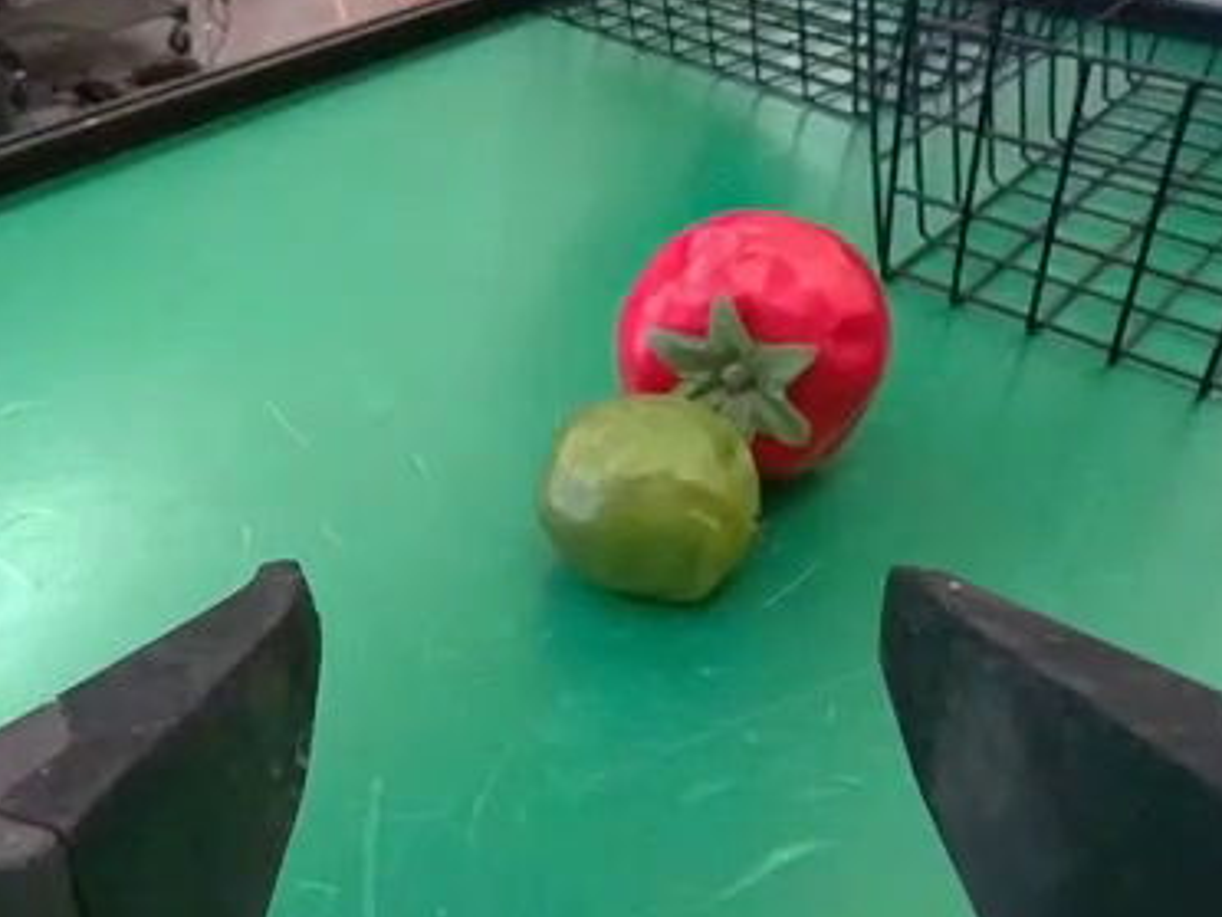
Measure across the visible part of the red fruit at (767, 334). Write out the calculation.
Actual size ≈ 6.2 cm
Edge pixels: (652, 263), (870, 398)
Size in pixels = √((870 − 652)² + (398 − 263)²) = 256 px
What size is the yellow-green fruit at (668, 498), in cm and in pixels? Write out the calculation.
Actual size ≈ 4.8 cm
Edge pixels: (545, 468), (753, 520)
Size in pixels = √((753 − 545)² + (520 − 468)²) = 214 px
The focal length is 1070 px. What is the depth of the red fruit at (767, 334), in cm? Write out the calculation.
Depth = focal length × actual size ÷ size in pixels = 1070 × 6.2 ÷ 256 = 25.9 cm
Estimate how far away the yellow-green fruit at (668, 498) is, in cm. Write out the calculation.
Depth = focal length × actual size ÷ size in pixels = 1070 × 4.8 ÷ 214 = 24.0 cm
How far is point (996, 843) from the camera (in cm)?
8.5
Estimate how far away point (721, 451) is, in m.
0.239
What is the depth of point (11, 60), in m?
3.107
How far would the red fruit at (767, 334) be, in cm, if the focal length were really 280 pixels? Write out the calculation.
Depth = focal length × actual size ÷ size in pixels = 280 × 6.2 ÷ 256 = 6.8 cm
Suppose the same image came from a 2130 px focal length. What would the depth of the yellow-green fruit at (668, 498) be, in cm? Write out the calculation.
Depth = focal length × actual size ÷ size in pixels = 2130 × 4.8 ÷ 214 = 47.8 cm
